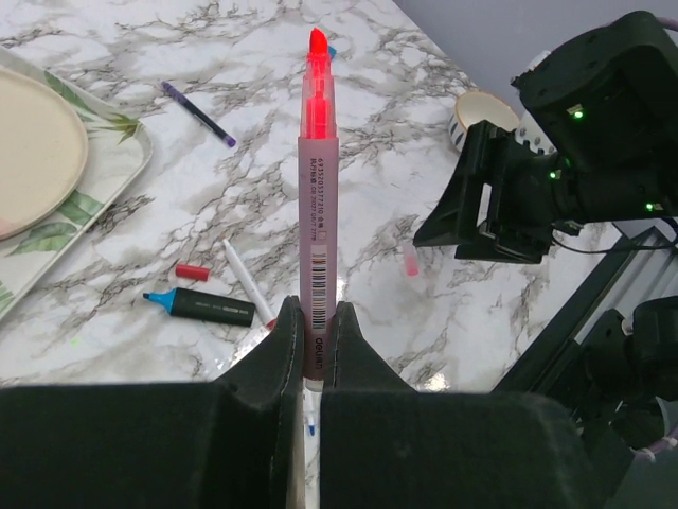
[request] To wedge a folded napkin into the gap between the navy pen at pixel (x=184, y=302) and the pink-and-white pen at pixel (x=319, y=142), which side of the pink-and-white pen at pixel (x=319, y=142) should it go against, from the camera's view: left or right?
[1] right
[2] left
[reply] [2] left
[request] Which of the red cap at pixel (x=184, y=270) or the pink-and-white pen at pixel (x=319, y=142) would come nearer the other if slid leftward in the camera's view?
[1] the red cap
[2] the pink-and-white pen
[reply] [2] the pink-and-white pen
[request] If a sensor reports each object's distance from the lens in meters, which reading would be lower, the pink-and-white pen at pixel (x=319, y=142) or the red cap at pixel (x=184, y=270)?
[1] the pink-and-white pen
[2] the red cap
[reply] [1] the pink-and-white pen
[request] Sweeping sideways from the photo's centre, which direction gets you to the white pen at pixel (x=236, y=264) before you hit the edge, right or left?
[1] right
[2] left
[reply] [2] left
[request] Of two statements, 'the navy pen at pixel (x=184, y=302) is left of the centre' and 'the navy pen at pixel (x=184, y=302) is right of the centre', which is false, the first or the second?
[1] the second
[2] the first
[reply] [1] the second
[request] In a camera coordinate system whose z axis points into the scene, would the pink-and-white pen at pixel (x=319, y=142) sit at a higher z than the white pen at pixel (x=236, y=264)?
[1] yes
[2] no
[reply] [2] no
